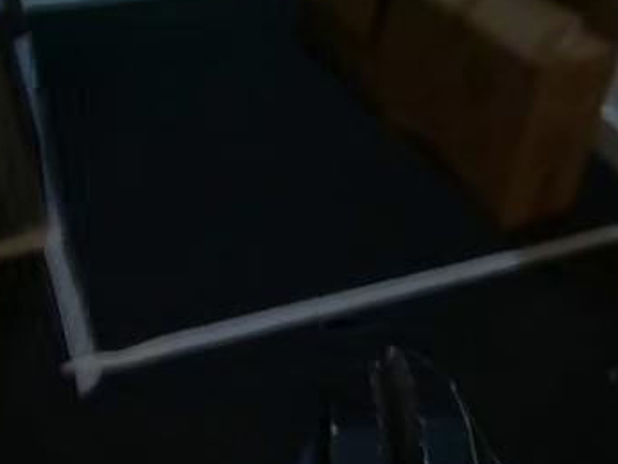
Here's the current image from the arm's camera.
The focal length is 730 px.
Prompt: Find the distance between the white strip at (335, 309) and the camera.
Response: 106.7 centimeters

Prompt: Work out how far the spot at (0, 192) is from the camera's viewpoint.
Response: 112.1 centimeters

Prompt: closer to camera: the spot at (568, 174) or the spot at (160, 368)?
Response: The spot at (160, 368)

